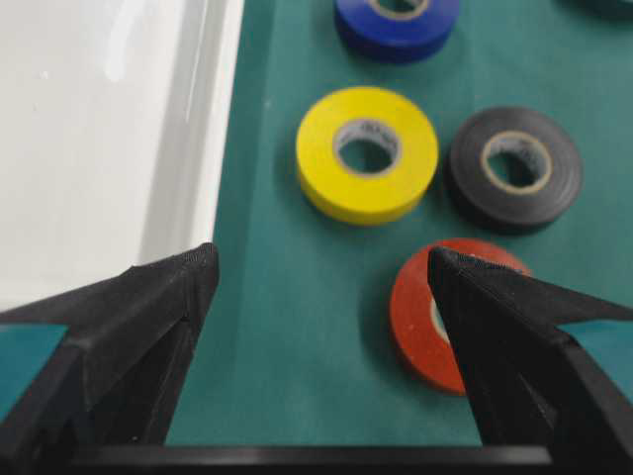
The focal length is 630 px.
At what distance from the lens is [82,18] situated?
0.374 m

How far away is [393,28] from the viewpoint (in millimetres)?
364

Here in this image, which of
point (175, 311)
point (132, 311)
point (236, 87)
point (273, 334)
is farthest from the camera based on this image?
point (236, 87)

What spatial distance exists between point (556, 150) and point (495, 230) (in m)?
0.055

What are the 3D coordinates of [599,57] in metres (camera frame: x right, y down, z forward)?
(0.180, -0.107, 0.384)

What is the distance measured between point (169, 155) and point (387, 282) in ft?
0.440

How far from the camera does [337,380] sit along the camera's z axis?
0.300 metres

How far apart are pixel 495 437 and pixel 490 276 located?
1.28 inches

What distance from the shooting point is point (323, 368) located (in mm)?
302

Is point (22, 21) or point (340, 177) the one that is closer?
point (340, 177)

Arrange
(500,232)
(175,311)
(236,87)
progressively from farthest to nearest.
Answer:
(236,87), (500,232), (175,311)

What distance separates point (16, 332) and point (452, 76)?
0.327 m

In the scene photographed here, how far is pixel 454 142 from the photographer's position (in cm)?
33.6

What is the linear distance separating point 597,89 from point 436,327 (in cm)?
19.0

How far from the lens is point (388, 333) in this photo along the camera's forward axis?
0.308 meters

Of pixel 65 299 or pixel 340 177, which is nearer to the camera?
pixel 65 299

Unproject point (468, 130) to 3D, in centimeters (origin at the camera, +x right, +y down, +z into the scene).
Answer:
(8.8, -5.5, 33.9)

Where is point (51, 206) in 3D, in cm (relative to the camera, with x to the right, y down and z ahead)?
(-13.1, -1.4, 32.4)

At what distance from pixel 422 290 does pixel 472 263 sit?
16.2cm

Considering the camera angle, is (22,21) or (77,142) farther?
(22,21)

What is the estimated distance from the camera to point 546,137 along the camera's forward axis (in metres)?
0.339

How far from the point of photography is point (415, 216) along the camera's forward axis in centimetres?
33.6

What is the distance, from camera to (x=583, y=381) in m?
0.090
